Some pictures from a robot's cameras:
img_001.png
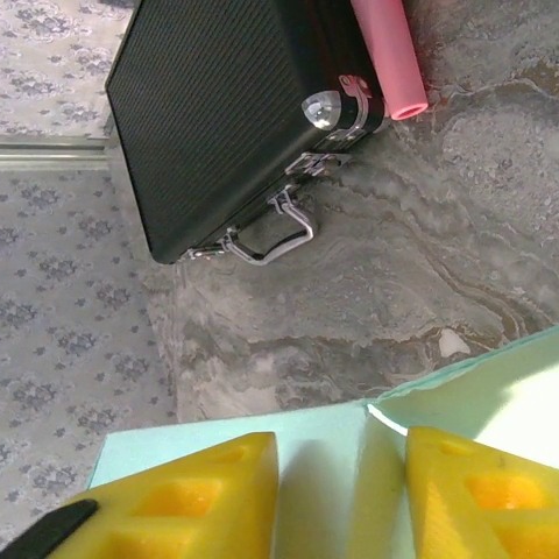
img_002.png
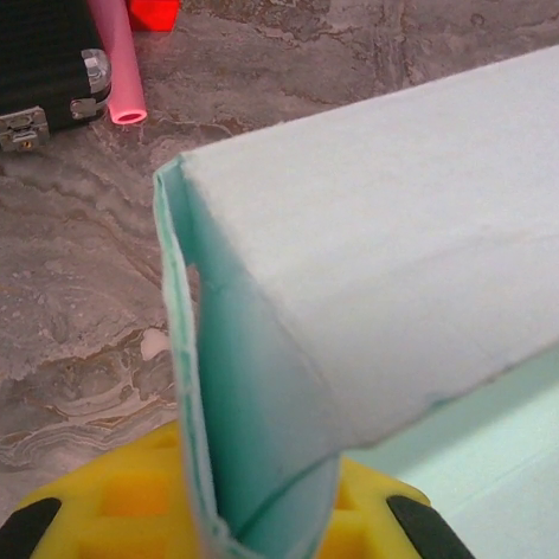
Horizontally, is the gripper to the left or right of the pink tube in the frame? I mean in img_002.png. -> right
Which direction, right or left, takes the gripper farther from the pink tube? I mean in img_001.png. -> left
